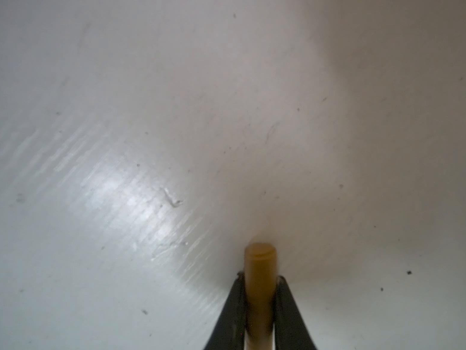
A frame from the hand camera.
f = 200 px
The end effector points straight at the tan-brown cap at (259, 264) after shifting 0.1 cm to the right and 2.0 cm up.
